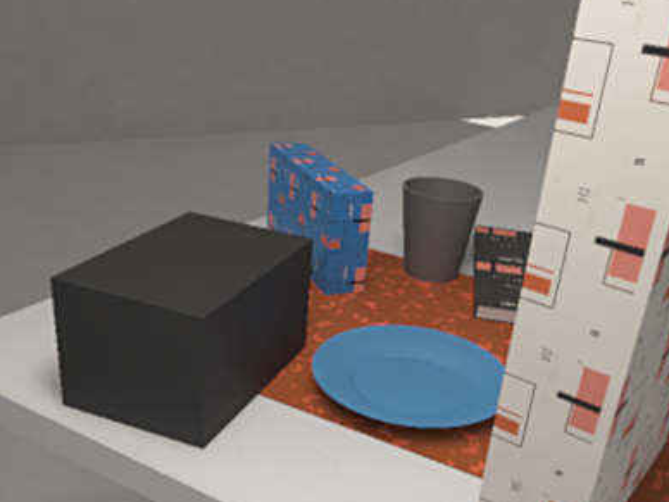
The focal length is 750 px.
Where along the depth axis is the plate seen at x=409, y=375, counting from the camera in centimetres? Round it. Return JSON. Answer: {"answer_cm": 55}
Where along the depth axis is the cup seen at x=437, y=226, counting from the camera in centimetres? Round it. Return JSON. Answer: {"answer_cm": 71}
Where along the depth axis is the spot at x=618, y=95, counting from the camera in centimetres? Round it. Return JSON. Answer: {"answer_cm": 29}
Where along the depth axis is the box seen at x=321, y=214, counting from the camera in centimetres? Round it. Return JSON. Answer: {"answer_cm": 68}
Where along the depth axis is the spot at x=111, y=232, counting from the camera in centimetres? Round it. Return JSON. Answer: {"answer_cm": 269}
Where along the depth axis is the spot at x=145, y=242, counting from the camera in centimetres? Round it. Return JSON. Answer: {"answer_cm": 52}
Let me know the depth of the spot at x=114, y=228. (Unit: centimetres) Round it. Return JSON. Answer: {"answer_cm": 273}
